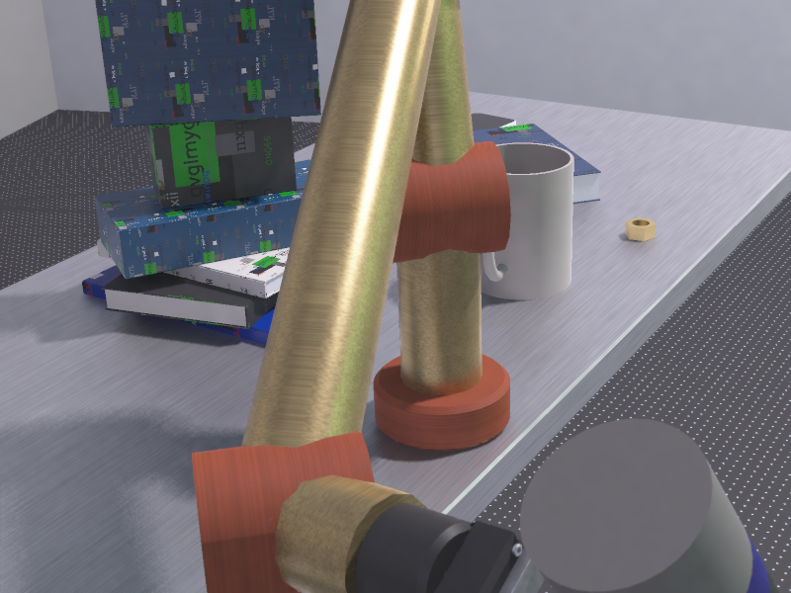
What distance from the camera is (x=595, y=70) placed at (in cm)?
419.7

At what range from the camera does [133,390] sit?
966mm

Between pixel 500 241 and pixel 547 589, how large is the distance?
1331mm

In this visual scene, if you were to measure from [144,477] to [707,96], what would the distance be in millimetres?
3573

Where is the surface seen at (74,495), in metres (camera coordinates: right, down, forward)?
(-0.214, 0.133, 0.834)

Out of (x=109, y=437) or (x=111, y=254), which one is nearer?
(x=109, y=437)

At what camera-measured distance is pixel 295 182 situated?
1096 mm

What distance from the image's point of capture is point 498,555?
1.660 ft

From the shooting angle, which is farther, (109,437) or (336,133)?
(109,437)

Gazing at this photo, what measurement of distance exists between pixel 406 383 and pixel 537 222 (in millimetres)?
248

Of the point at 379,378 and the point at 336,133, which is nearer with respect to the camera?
the point at 336,133

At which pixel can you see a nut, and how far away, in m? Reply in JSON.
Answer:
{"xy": [640, 229], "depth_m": 1.203}

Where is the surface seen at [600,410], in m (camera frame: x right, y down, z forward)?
(0.421, 0.235, 2.570)

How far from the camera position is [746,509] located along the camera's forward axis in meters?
2.229

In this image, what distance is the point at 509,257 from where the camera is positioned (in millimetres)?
1079

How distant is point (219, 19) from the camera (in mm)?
1012

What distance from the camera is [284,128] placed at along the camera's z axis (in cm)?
107.4

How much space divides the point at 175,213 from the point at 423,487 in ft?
1.196
